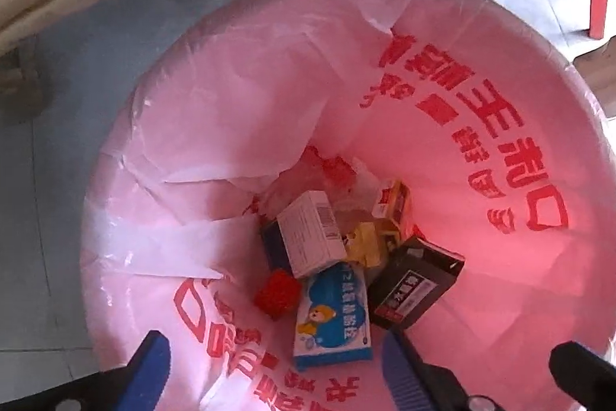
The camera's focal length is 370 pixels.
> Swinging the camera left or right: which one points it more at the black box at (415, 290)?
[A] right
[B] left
A
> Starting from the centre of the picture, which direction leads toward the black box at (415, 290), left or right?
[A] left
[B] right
B
